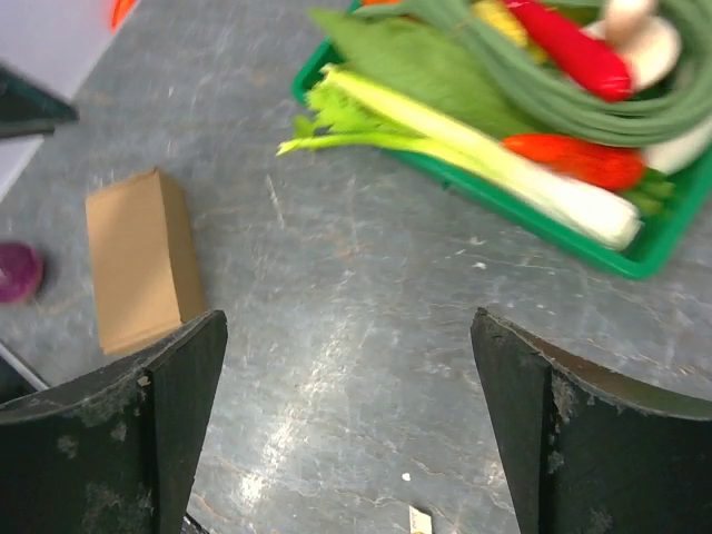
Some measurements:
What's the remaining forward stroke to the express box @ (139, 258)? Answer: Around 21.2 centimeters forward.
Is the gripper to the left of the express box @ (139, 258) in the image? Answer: No.
